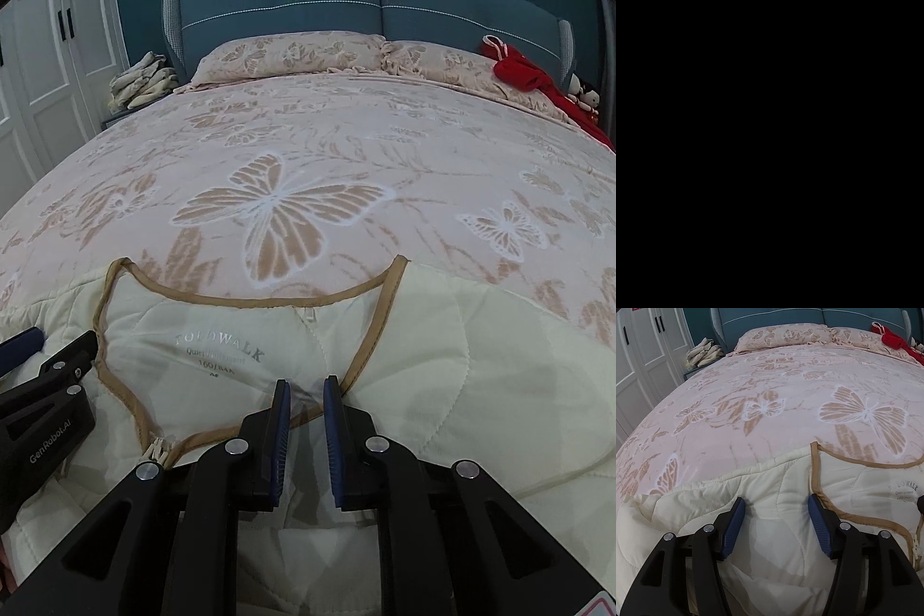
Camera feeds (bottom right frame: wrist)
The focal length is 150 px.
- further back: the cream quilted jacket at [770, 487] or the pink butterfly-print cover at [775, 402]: the pink butterfly-print cover
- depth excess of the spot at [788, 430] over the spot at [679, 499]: 0.052 metres
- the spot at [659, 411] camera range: 0.358 metres
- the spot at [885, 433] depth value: 0.132 metres
